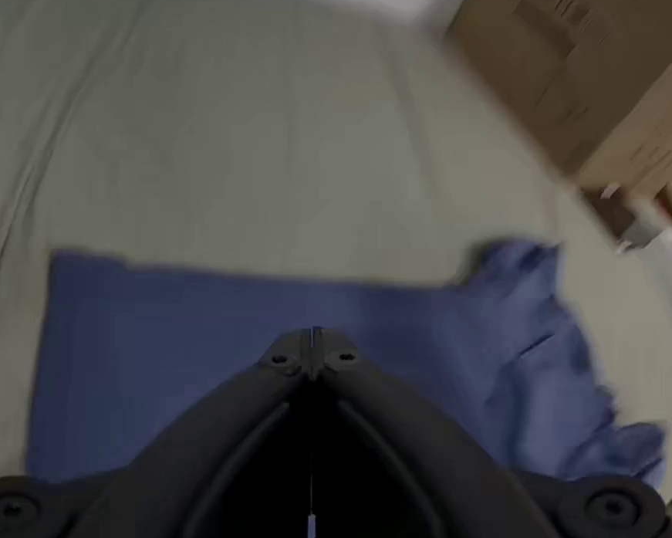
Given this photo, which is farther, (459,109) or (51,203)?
(459,109)

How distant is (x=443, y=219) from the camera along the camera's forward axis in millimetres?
566

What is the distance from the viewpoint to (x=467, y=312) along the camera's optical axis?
484 millimetres

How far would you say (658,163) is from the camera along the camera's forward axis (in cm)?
91.8

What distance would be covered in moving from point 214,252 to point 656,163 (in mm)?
1087

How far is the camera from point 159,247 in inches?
14.45

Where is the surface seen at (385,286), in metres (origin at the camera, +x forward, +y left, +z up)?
(0.458, -0.051, -0.019)

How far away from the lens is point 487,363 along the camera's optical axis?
0.466 metres

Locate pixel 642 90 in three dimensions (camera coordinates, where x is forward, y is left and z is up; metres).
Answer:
(0.649, -0.585, 0.291)

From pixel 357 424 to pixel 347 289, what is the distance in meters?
0.351

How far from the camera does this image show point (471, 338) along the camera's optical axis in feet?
1.542

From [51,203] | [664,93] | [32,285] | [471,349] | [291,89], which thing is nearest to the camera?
[32,285]

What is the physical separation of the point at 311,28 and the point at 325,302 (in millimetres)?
541

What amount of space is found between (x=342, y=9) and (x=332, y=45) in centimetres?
19.5

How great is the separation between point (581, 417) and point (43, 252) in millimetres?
595

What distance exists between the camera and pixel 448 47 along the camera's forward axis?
3.129ft

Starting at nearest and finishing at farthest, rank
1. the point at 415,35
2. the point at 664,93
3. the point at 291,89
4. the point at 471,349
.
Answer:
the point at 471,349 < the point at 291,89 < the point at 664,93 < the point at 415,35

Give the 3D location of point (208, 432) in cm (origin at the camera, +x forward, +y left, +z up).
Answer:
(7.5, 2.2, -3.0)

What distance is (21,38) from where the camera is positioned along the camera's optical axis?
0.390 meters

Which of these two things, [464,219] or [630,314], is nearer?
[464,219]

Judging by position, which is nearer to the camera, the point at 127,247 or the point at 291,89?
the point at 127,247

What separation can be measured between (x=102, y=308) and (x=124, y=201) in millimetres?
109

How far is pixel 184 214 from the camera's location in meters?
0.395
